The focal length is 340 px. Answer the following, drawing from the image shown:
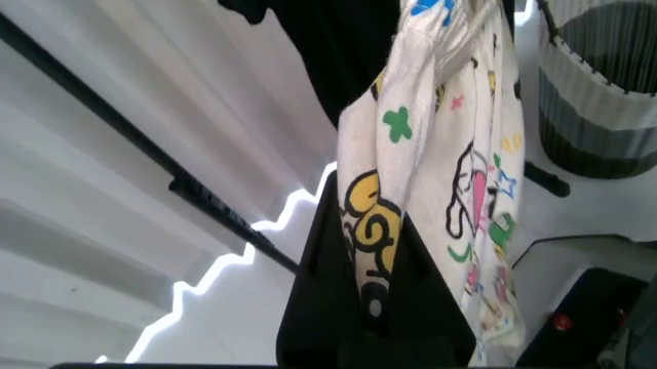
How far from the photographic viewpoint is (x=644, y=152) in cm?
80.1

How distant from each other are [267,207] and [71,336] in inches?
35.08

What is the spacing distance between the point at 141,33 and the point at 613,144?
1.220 m

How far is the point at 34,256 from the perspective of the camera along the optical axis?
1.037 m

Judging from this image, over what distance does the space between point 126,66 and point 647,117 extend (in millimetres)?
1237

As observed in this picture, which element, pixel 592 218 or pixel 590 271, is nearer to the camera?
pixel 590 271

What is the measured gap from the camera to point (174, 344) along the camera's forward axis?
48.57 inches

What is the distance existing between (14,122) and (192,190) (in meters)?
0.653

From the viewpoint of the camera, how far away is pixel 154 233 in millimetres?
1223

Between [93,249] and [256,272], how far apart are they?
1.838 feet

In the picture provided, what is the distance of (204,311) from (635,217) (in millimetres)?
1400

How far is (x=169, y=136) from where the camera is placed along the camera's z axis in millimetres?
1077

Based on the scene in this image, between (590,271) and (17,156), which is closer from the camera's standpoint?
(590,271)

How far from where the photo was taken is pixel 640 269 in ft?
2.062

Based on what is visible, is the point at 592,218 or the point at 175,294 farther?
the point at 175,294

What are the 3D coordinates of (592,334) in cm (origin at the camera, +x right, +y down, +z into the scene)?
(48.7, 27.0, 60.5)

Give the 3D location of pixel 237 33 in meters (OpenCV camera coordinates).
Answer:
(-0.269, -0.468, 1.008)

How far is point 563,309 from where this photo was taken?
0.643 m

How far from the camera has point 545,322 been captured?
0.647 metres

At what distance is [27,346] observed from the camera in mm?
1190

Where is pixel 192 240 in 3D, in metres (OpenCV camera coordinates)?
(-0.535, 0.214, 1.332)

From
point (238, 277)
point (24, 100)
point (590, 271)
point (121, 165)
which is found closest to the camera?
point (590, 271)

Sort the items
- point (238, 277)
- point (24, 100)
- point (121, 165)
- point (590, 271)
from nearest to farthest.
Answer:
1. point (590, 271)
2. point (24, 100)
3. point (121, 165)
4. point (238, 277)
